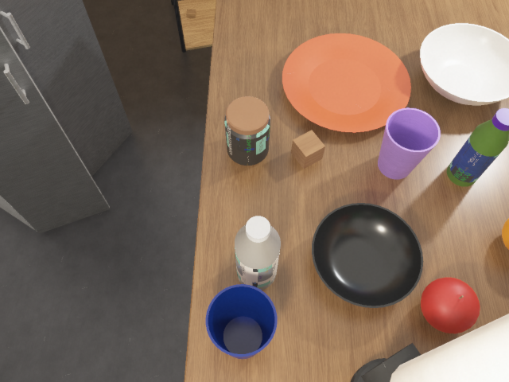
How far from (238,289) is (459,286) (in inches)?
11.87

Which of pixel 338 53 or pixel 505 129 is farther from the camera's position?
pixel 338 53

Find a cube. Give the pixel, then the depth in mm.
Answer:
[308,149], 768 mm

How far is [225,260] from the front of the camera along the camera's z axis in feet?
2.351

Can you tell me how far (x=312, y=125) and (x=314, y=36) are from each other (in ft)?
0.733

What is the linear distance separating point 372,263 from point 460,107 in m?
0.364

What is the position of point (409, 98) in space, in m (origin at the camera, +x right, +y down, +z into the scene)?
(0.282, -0.169, 0.843)

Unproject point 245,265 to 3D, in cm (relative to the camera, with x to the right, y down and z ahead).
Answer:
(-1.2, 9.8, 60.8)

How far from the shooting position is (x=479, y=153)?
2.299 feet

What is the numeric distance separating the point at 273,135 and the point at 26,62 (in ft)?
2.602

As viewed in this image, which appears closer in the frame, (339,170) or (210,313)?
(210,313)

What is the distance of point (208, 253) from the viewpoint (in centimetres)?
72.2

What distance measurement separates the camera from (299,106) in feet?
2.744

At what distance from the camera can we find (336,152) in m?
0.812

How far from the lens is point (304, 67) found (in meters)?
0.891

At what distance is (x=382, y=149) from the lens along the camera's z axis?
2.466 feet

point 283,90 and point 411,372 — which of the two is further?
point 283,90

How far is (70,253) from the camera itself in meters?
1.607
